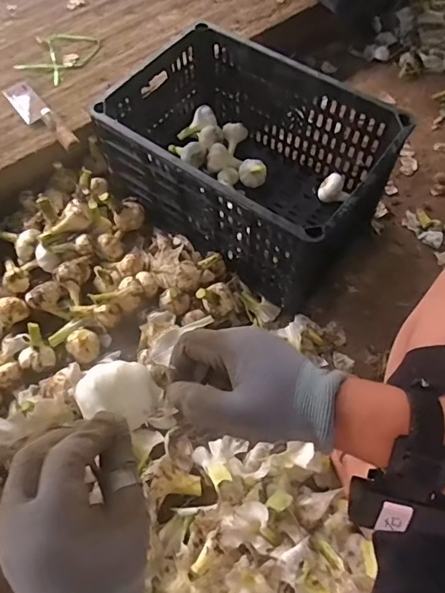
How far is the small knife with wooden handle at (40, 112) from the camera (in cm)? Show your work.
Opposite edges: (10, 86), (70, 150)
Physical size ≈ 16.6 cm
Size in pixels = √((70 − 10)² + (150 − 86)²) = 88 px
Focal length ≈ 460 px
Distance from the camera = focal length × physical size ÷ size in pixels = 460 × 16.6 ÷ 88 = 86.8 cm
